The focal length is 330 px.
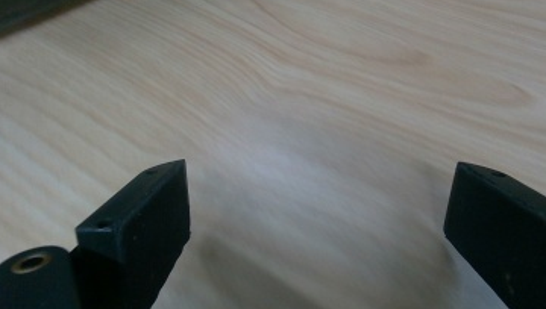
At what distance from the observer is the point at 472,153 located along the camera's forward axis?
0.118m

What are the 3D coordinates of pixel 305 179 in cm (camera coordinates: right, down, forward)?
(1.2, 0.9, 11.9)

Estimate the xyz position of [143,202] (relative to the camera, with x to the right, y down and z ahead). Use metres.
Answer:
(-0.027, 0.010, 0.070)

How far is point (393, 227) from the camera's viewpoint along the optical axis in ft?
0.350

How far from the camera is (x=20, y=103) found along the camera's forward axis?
151mm

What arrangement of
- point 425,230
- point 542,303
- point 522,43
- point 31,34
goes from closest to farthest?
1. point 542,303
2. point 425,230
3. point 522,43
4. point 31,34

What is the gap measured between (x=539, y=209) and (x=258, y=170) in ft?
0.274

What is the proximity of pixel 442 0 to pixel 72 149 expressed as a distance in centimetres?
18.4

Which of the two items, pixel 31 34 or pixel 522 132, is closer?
pixel 522 132

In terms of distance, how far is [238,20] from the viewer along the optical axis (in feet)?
0.551

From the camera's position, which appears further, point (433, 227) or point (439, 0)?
point (439, 0)

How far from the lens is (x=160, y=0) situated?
18.2 cm

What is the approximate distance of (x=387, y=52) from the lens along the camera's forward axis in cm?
14.8

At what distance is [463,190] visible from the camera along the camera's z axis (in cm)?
8.2

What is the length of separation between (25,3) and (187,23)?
3.88 inches

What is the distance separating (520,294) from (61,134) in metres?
0.162

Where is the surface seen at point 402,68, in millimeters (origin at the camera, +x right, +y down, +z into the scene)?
(57, -37, 142)

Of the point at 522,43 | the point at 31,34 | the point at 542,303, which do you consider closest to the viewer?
the point at 542,303

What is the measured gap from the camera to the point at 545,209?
6.2cm

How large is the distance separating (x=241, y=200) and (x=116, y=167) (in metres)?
0.052

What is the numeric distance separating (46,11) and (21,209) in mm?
121

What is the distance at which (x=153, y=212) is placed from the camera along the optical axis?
2.88 inches

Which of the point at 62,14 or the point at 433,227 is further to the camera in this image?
the point at 62,14
